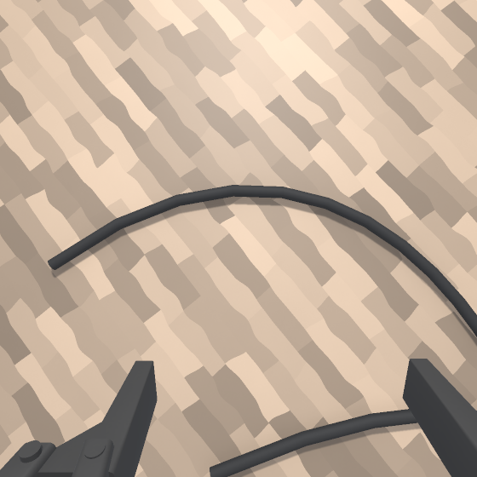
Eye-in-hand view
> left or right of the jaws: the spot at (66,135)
left
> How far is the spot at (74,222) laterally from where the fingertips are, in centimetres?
left: 11.0 centimetres
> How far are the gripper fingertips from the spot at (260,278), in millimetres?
~79 millimetres
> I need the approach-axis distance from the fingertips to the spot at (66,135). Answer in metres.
~0.120 metres
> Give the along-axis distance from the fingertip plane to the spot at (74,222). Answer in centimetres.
~9.6 centimetres
